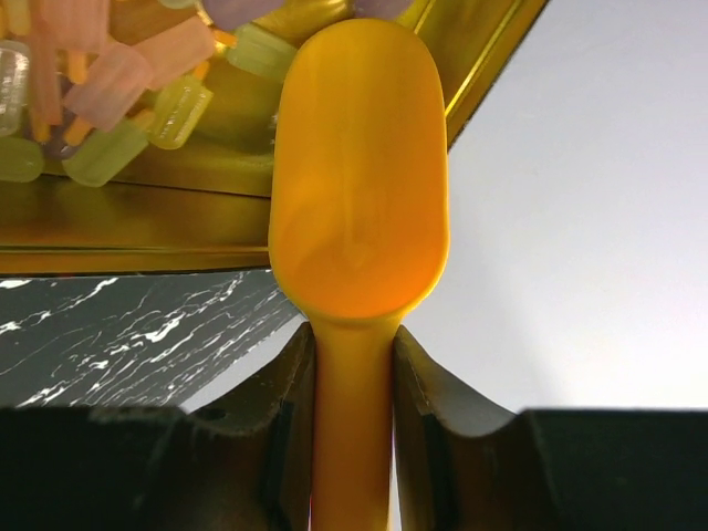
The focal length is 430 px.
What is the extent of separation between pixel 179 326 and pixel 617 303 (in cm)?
48.9

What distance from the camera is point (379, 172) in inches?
4.47

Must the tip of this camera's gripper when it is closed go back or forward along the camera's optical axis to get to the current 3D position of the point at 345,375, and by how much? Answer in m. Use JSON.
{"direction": "back", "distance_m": 0.036}

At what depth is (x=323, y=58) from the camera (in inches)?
4.55

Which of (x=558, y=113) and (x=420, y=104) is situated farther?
(x=558, y=113)

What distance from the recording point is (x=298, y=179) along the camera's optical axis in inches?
4.50

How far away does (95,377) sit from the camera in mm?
377

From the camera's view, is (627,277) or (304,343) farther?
(627,277)

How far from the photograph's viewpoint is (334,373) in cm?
11.4

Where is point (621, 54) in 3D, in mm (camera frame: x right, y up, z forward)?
(242, 199, 395)

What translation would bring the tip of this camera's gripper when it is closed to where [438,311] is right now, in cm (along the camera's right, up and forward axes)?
(12.7, -4.5, 53.0)

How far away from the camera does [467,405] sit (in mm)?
76

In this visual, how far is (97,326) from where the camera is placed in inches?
12.84

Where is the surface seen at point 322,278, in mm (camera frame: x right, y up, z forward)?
(-9, -2, 111)

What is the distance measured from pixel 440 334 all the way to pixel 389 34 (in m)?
0.619

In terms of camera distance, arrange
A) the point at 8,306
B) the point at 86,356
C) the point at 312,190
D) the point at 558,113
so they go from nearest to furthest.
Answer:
the point at 312,190
the point at 8,306
the point at 86,356
the point at 558,113

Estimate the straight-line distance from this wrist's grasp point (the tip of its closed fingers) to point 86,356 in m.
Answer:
0.294

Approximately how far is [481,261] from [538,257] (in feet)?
0.252

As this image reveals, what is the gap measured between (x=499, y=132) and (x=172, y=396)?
1.745 feet

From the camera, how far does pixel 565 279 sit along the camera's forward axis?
527mm

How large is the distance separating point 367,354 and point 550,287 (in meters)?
0.494

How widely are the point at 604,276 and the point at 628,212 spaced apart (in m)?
0.081

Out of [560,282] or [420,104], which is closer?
[420,104]

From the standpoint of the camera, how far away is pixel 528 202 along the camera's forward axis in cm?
51.3

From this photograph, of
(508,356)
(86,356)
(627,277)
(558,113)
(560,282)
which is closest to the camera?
(86,356)

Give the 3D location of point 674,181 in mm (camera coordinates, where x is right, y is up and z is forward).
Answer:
(306, 85, 414)

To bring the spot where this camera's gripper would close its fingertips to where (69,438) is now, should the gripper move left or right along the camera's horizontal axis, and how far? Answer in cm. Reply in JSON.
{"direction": "left", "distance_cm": 2.4}
